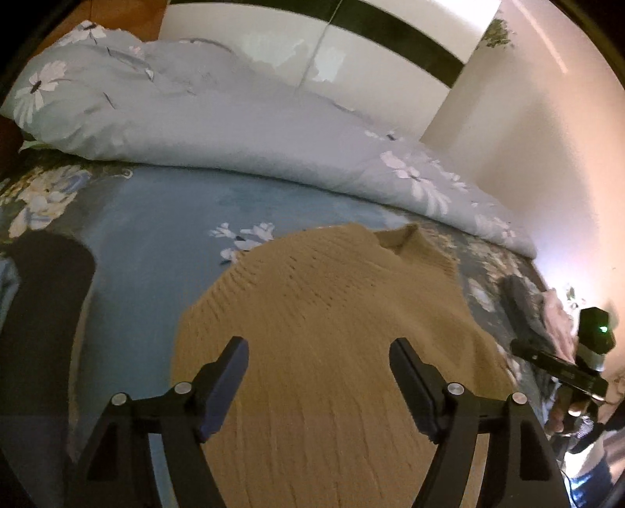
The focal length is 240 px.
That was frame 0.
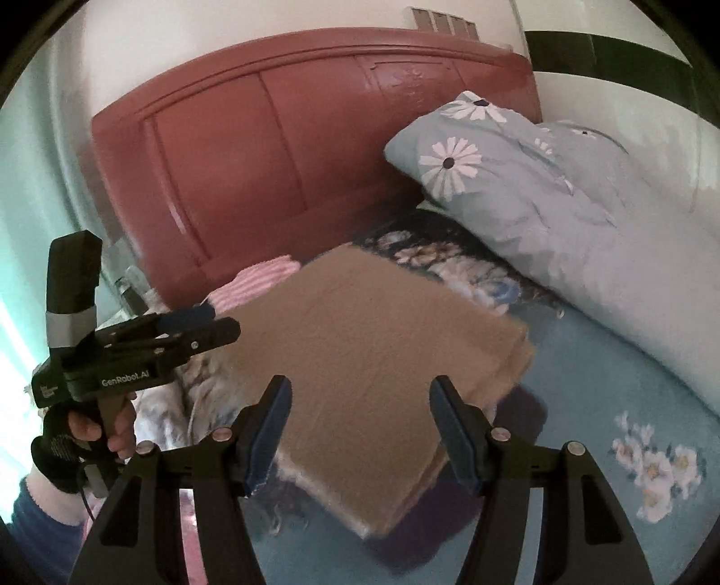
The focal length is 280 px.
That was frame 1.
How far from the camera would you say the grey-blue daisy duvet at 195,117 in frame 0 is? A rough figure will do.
Somewhere near 35 centimeters.
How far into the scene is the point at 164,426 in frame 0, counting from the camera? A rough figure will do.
About 5 centimeters from the camera.
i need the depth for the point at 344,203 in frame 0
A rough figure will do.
I'd estimate 42 centimeters.
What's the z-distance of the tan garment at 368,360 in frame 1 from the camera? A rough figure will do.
About 19 centimeters.
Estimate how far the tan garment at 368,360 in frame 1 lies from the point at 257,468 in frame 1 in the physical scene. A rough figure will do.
About 13 centimeters, straight-line.
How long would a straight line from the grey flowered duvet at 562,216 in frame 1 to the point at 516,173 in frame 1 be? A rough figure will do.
approx 14 centimeters
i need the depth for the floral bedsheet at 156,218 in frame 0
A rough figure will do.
I'd estimate 26 centimeters.
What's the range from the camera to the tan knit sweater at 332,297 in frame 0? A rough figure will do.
24 centimeters, roughly.
